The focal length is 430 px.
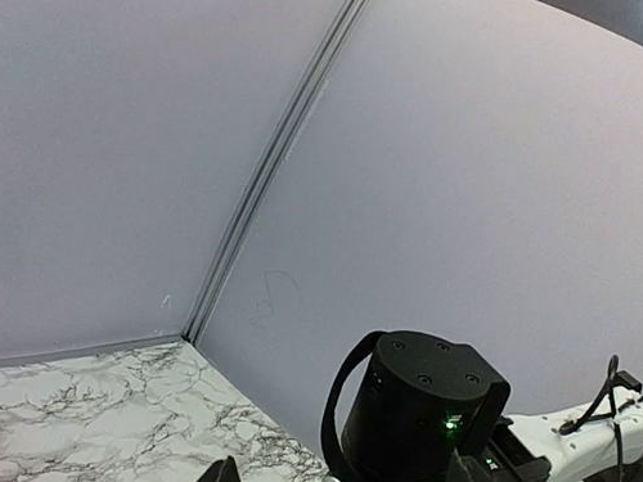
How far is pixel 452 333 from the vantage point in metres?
0.698

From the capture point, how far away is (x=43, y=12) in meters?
0.396

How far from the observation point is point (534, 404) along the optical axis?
0.622 m

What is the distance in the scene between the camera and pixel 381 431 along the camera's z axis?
0.177 meters

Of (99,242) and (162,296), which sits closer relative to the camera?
(99,242)

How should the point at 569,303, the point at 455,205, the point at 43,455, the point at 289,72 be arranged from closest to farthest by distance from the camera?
the point at 43,455 < the point at 569,303 < the point at 455,205 < the point at 289,72

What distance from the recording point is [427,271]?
72.4cm

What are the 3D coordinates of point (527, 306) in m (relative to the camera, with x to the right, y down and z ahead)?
(0.333, 0.105, 0.641)

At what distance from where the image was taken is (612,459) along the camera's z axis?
0.270 meters

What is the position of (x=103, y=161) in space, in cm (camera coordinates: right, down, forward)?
(-32.2, -11.9, 58.1)

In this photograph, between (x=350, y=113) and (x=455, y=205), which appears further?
(x=350, y=113)

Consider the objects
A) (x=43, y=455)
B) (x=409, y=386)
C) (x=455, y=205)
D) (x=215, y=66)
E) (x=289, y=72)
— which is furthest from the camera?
(x=289, y=72)

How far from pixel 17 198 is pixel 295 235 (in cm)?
51.4

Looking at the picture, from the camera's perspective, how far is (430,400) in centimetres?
16.6

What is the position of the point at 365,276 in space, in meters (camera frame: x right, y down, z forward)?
(0.080, 0.065, 0.777)

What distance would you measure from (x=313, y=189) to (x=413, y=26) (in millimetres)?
378

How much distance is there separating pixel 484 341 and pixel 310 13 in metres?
0.670

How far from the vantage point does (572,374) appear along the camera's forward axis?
0.596 m

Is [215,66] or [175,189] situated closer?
[215,66]

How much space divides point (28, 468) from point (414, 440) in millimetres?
521

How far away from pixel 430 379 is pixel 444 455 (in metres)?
0.038

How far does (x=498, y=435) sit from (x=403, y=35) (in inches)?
29.03

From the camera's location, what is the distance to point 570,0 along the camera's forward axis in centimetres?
94.2
